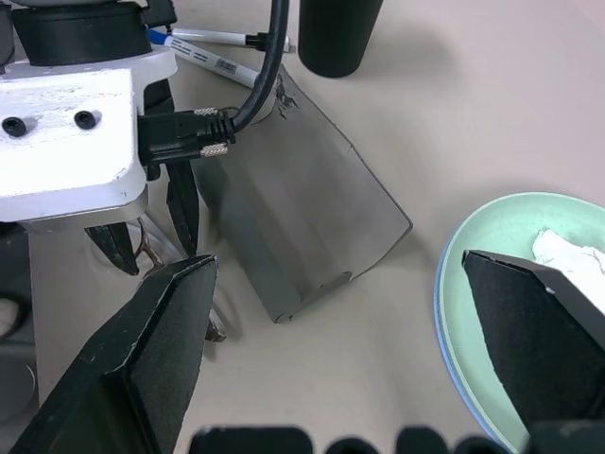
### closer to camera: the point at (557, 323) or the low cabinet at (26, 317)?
Not in frame

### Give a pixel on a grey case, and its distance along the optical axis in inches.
(302, 227), 10.0 inches

